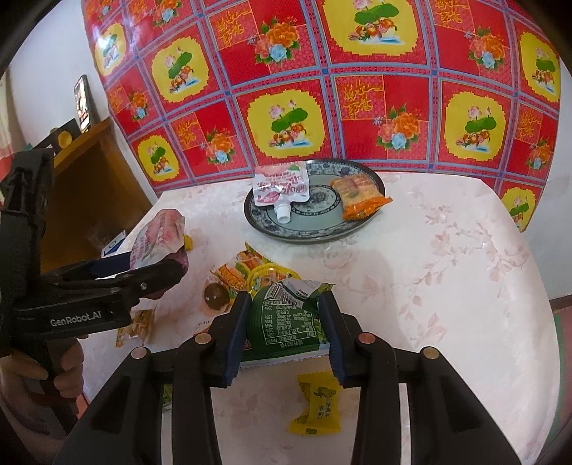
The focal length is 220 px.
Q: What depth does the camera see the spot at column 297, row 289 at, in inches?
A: 4.7in
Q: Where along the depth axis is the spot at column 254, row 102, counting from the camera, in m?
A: 0.277m
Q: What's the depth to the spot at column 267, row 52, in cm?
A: 21.5cm
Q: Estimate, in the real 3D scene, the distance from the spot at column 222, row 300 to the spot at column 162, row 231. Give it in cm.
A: 8.3cm
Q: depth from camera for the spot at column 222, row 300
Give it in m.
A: 0.192m
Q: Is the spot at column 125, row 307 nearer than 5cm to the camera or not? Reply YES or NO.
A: NO
